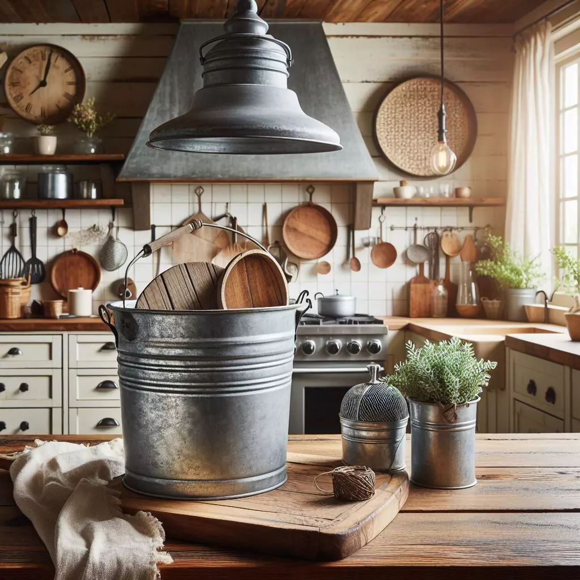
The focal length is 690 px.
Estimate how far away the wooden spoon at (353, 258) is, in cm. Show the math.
Edge pixels: (352, 228), (359, 270)
Actual size parallel to the image plane ≈ 27.5 cm
Size in pixels = √((359 - 352)² + (270 - 228)²) = 43 px
Depth = focal length × actual size / size in pixels = 690 × 27.5 / 43 = 441.3 cm
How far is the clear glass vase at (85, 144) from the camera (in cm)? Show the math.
Edge pixels: (73, 145), (101, 145)
Actual size parallel to the image plane ≈ 16.7 cm
Size in pixels = 101 - 73 = 28 px
Depth = focal length × actual size / size in pixels = 690 × 16.7 / 28 = 411.5 cm
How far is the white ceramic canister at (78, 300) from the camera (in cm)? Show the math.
Edge pixels: (80, 287), (80, 316)
Actual size parallel to the image plane ≈ 17.3 cm
Size in pixels = 316 - 287 = 29 px
Depth = focal length × actual size / size in pixels = 690 × 17.3 / 29 = 411.6 cm
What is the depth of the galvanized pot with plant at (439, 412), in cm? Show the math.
Edge pixels: (454, 336), (453, 489)
Actual size parallel to the image plane ≈ 26.9 cm
Size in pixels = √((454 - 453)² + (489 - 336)²) = 153 px
Depth = focal length × actual size / size in pixels = 690 × 26.9 / 153 = 121.3 cm
